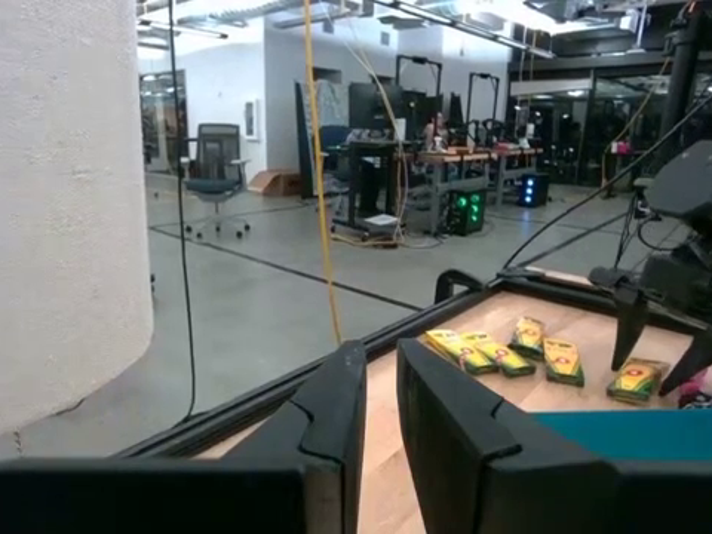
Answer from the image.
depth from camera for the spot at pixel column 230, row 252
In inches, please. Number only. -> 168.7
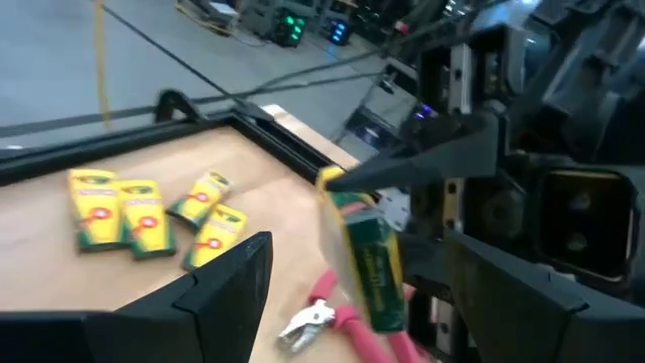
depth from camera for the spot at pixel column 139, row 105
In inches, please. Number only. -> 79.1
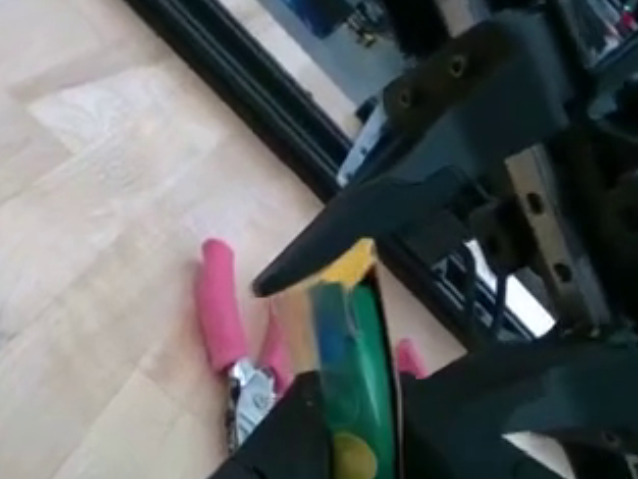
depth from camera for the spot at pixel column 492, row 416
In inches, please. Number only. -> 5.8
